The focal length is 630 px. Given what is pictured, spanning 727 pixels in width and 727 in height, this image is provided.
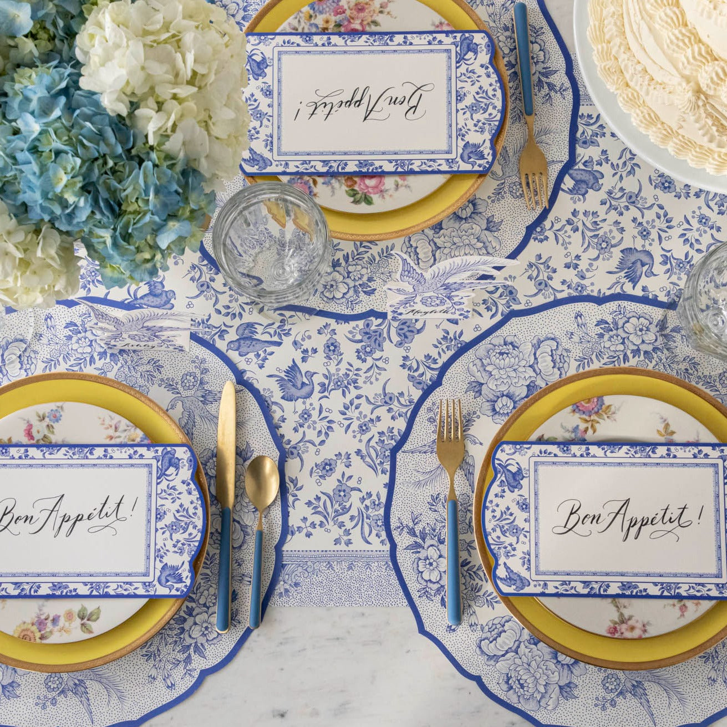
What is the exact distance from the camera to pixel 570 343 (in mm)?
897

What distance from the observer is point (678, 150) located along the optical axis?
2.13 feet

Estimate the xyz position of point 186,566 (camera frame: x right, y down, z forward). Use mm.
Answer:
(-229, 262, 814)

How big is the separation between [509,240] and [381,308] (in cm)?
21

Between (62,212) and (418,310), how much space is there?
0.49 meters

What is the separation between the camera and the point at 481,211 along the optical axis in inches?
36.2

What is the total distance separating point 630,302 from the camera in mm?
901

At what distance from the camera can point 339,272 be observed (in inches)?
36.1

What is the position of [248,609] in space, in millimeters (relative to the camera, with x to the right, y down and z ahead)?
(-158, 337, 863)

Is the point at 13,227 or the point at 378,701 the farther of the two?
the point at 378,701

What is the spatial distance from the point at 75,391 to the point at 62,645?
0.33m

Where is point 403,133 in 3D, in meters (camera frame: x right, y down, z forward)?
(0.06, -0.32, 0.87)

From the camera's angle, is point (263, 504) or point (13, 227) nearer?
point (13, 227)

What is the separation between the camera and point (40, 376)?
858 millimetres

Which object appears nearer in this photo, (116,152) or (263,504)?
(116,152)

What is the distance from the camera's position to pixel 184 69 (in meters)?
0.53

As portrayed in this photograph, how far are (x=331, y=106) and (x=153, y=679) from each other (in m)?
0.82

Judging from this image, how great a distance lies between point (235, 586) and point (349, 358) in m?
0.35

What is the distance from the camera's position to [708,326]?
2.86 ft

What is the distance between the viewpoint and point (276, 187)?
2.74 ft

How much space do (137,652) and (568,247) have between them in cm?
83
